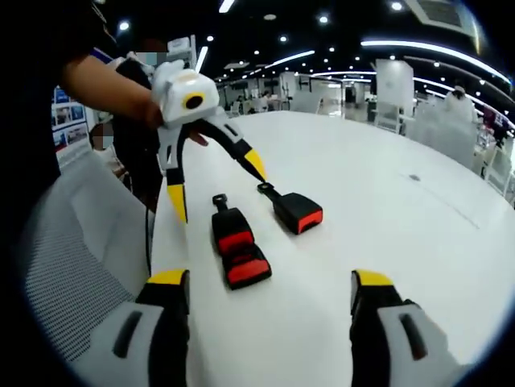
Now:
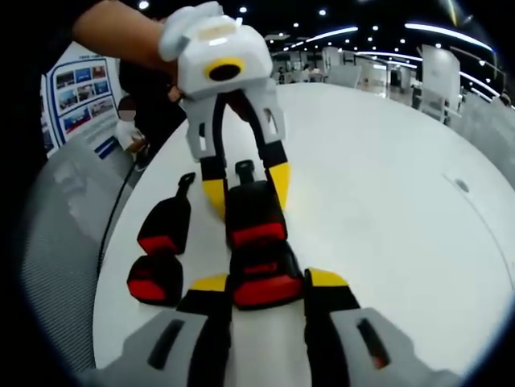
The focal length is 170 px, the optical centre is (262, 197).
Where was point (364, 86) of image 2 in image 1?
[319, 107]
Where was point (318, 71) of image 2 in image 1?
[276, 97]
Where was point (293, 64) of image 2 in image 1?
[250, 92]
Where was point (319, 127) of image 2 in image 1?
[303, 154]
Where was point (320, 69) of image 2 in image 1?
[278, 95]
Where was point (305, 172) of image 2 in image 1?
[308, 185]
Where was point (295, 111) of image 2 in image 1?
[277, 141]
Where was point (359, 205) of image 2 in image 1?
[348, 199]
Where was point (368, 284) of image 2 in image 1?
[369, 233]
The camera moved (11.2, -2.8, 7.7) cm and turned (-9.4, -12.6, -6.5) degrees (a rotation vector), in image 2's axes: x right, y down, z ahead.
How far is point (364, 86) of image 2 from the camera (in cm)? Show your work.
Same point in image 1: (319, 107)
Lens distortion: too large to triangulate
Depth ≈ 398.5 cm
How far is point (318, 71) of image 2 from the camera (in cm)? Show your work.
Same point in image 1: (276, 97)
Lens distortion: too large to triangulate
Depth ≈ 394.4 cm
